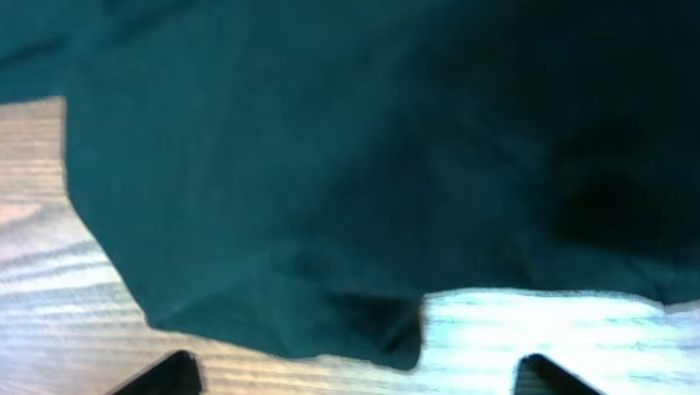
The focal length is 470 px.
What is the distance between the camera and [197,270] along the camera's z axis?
147 millimetres

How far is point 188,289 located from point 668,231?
0.133m

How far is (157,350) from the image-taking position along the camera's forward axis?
0.717 ft

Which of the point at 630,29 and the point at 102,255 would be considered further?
the point at 102,255

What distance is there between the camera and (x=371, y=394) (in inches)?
7.03

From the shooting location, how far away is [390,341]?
0.150 m

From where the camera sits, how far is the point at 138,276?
0.158 metres

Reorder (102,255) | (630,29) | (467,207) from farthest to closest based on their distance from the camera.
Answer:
1. (102,255)
2. (467,207)
3. (630,29)

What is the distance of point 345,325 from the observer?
148 millimetres

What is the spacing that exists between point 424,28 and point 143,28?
0.273 feet

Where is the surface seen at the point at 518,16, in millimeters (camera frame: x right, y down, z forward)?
(37, -40, 104)

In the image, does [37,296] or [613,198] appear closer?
[613,198]

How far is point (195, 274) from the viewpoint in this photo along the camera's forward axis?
0.147 m

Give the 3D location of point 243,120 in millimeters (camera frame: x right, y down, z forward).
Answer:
(-30, -22, 134)

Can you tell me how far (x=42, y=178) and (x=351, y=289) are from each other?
150 mm

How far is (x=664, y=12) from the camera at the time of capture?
3.71 inches

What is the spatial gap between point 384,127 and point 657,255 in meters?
0.070

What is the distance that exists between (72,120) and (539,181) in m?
0.149

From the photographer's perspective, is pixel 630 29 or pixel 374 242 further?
pixel 374 242

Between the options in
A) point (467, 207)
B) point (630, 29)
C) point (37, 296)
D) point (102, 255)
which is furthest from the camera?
point (37, 296)

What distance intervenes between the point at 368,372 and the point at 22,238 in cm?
17.5

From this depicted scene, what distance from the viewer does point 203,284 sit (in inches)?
5.84

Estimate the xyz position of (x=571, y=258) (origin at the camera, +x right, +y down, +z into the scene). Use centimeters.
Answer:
(5.5, 1.5, 11.7)
